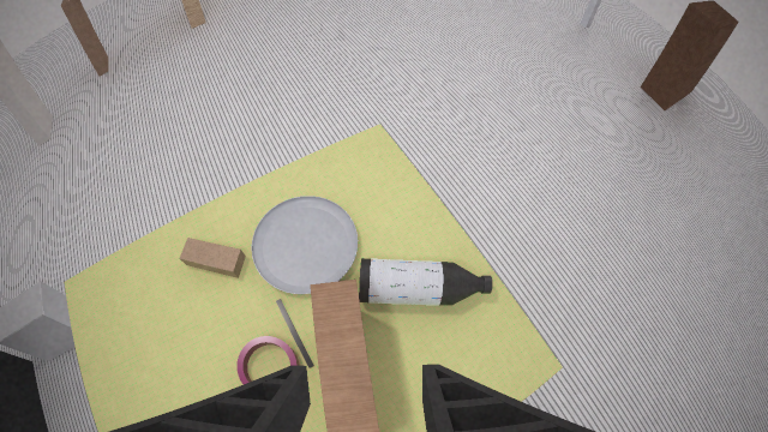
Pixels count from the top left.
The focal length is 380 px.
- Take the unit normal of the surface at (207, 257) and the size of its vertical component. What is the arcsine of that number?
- 89 degrees
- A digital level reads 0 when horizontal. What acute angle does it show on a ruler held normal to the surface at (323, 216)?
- 89 degrees
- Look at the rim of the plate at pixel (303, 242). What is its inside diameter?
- 184 millimeters
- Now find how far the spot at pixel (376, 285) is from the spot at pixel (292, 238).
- 191 millimeters
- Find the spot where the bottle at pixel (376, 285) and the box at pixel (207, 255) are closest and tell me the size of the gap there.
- 208 millimeters
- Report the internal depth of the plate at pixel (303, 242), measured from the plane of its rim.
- 12 millimeters
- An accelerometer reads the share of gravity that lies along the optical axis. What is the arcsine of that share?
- 61 degrees
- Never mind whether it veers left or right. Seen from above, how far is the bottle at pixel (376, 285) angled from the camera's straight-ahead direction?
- 89 degrees
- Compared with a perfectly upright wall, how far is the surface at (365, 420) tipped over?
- 90 degrees
